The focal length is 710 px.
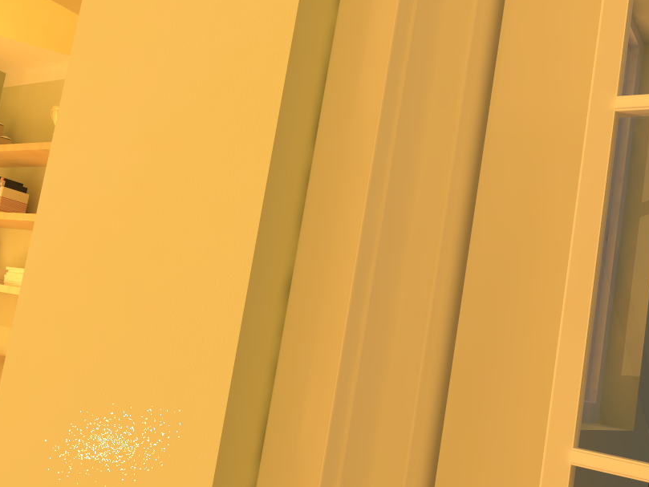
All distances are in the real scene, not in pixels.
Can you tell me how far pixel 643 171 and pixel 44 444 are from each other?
2.14ft

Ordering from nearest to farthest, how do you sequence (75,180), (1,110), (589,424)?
1. (589,424)
2. (75,180)
3. (1,110)

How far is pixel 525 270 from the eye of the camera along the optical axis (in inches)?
27.1

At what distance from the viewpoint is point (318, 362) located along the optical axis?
641 mm

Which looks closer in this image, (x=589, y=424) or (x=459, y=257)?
(x=589, y=424)

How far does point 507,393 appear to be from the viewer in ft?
2.20

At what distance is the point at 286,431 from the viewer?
64 cm

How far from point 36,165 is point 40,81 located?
603 mm

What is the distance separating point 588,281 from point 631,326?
54 mm

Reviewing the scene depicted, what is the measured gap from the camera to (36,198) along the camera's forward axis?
430 centimetres

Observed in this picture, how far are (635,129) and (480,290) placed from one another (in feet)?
0.68

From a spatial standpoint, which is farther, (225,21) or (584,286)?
(225,21)

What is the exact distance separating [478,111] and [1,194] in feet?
12.8

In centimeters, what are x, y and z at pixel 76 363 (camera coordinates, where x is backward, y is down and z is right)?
(-73, 13, -26)

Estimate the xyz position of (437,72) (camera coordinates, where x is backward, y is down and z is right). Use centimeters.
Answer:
(-74, -17, 12)

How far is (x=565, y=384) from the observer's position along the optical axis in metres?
0.65

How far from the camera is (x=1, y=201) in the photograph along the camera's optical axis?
407 cm

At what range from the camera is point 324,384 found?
0.63 meters

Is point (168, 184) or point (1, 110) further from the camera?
point (1, 110)

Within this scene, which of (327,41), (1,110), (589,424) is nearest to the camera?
(589,424)

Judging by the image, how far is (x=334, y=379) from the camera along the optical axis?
24.7 inches

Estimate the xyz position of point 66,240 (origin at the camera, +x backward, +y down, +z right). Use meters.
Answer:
(-0.79, 0.00, -0.29)

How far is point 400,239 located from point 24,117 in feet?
14.5
